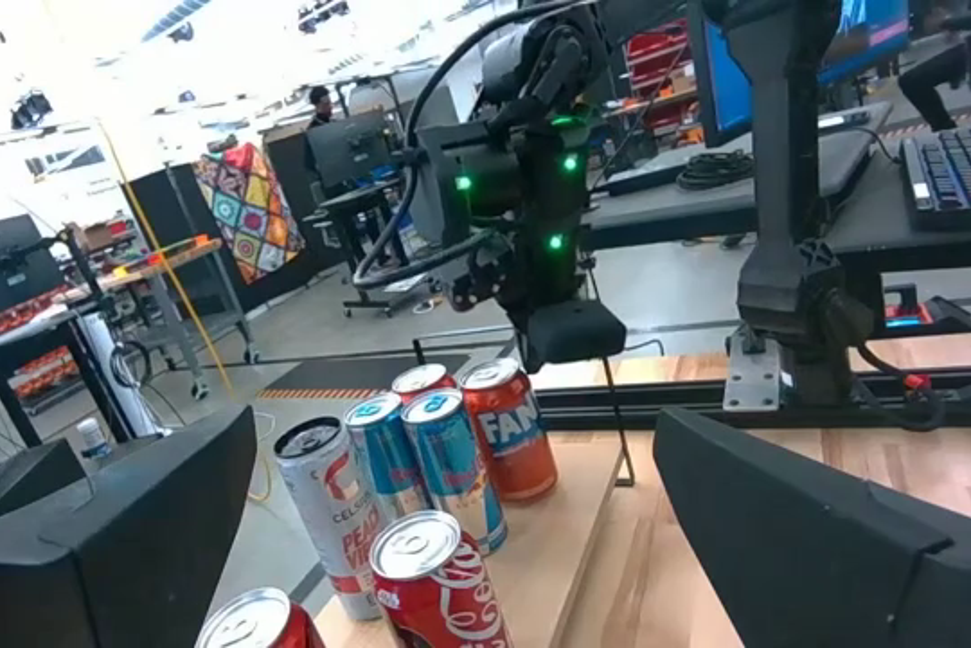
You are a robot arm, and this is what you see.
what length is the blue-and-silver can located at (437, 423)
=> 0.138 m.
Distance of the red cola can located at (432, 582) relative to the silver-topped can located at (317, 458)?
=> 0.138 m.
From the camera, how far is the orange can located at (500, 404)?
=> 0.499 m.
What's the distance from my viewpoint to the red cola can located at (432, 582)?
=> 0.305 m.
Calculate the distance from the blue-and-silver can located at (437, 423) to the orange can located at (500, 404).
=> 0.078 m.
What's the actual width across the blue-and-silver can located at (437, 423)?
=> 0.047 m.
